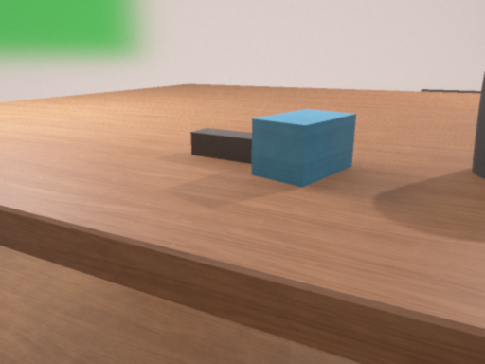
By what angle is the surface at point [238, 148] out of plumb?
0 degrees
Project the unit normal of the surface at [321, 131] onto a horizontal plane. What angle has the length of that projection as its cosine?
0 degrees
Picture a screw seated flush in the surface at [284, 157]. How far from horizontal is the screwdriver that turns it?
0 degrees
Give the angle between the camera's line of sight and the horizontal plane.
18 degrees
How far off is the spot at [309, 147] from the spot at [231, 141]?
9cm
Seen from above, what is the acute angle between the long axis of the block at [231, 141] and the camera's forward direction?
59 degrees
